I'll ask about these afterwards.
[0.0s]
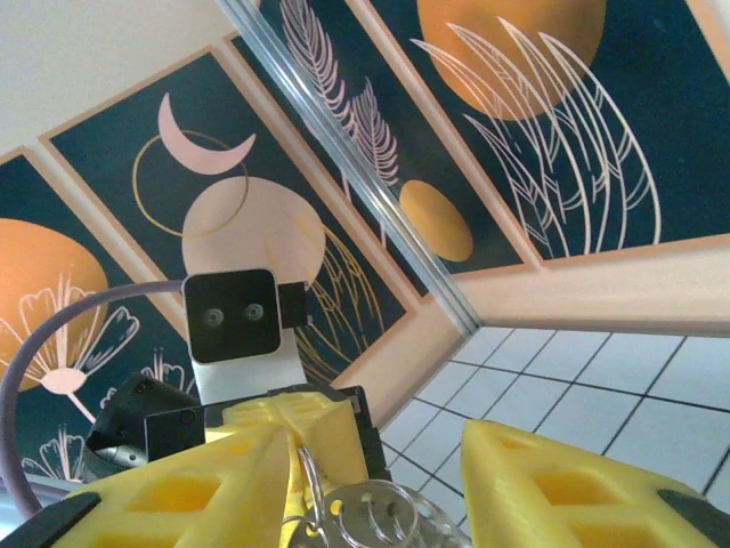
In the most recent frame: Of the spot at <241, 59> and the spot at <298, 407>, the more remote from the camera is the spot at <241, 59>.
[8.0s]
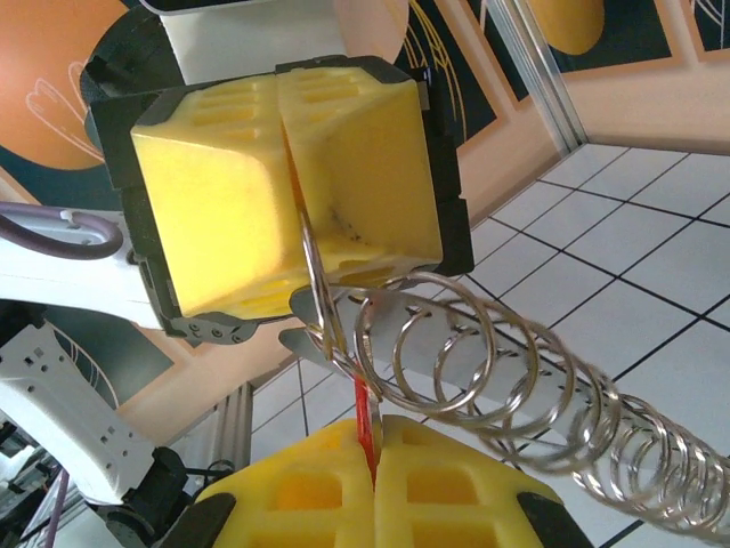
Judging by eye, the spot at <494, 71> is 73 cm from the camera.
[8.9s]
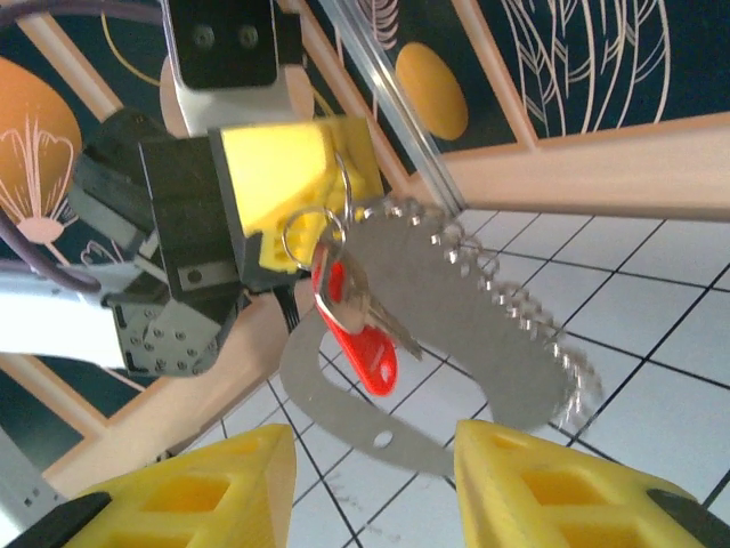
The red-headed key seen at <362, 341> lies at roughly 14 cm from the camera.
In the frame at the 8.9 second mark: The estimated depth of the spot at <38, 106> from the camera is 65 cm.
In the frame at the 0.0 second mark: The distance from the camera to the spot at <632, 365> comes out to 54 cm.
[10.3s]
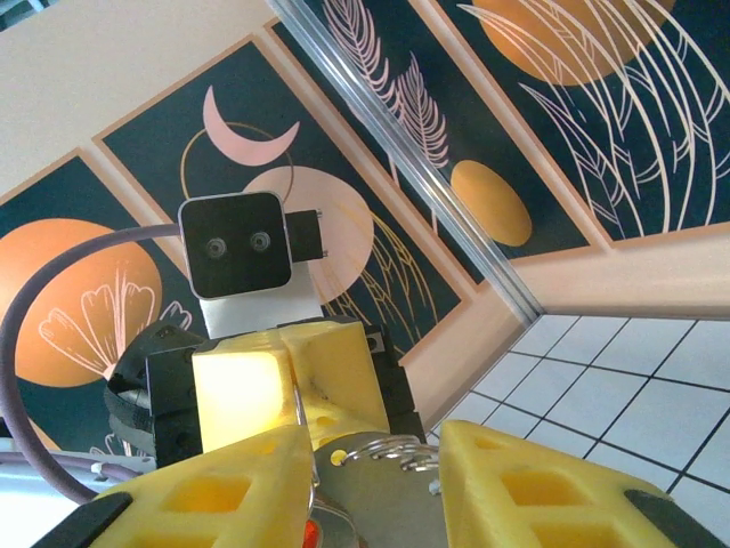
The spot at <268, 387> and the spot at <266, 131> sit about 76 cm from each other.
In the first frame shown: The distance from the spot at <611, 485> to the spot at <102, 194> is 83 cm.
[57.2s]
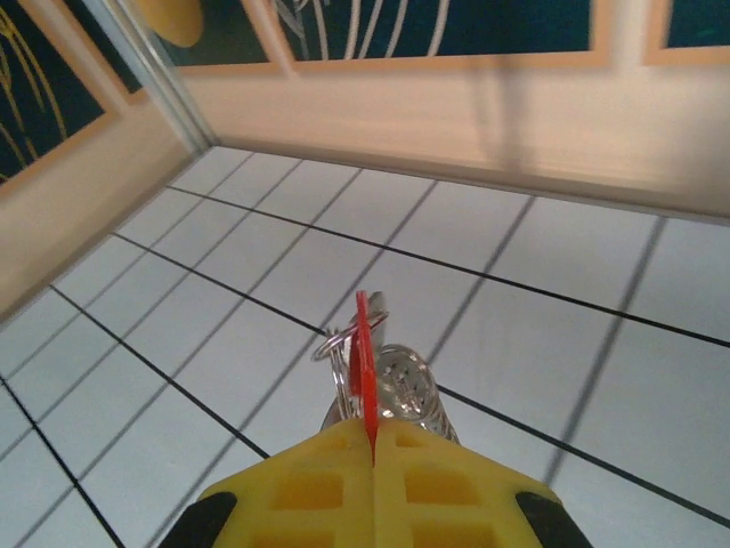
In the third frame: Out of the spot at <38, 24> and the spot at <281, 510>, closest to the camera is the spot at <281, 510>.
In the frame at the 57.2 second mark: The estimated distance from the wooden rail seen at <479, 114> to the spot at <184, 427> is 36 cm.
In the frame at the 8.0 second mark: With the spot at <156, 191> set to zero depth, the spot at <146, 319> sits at 18 cm.
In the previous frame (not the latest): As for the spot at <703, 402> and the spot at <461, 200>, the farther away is the spot at <461, 200>.
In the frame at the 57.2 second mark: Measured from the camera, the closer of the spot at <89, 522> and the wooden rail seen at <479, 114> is the spot at <89, 522>.
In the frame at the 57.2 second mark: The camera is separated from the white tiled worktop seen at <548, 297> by 32 cm.
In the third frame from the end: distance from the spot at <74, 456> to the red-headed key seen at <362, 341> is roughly 82 cm
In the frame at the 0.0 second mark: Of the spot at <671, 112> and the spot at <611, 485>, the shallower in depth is the spot at <611, 485>.
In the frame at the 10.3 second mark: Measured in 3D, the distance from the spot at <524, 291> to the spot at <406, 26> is 51 cm.
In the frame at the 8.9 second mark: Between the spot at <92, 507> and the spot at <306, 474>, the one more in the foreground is the spot at <92, 507>.
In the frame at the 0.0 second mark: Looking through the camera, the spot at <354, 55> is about 69 cm away.
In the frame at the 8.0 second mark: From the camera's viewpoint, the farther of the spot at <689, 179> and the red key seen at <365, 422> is the spot at <689, 179>.
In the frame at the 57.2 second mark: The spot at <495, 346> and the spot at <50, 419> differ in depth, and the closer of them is the spot at <495, 346>.
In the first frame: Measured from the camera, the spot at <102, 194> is 73 cm away.
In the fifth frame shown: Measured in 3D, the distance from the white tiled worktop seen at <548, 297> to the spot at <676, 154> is 14 cm.
